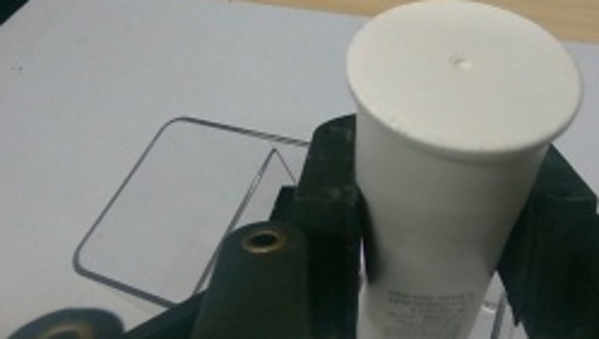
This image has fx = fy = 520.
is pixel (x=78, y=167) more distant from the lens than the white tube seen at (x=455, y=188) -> yes
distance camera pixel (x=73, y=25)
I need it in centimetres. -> 45.3
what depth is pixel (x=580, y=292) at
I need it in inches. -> 2.8
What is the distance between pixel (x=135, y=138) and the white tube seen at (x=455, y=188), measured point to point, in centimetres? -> 31.8
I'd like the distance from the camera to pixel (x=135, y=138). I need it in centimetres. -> 35.7
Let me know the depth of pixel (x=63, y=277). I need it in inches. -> 12.2
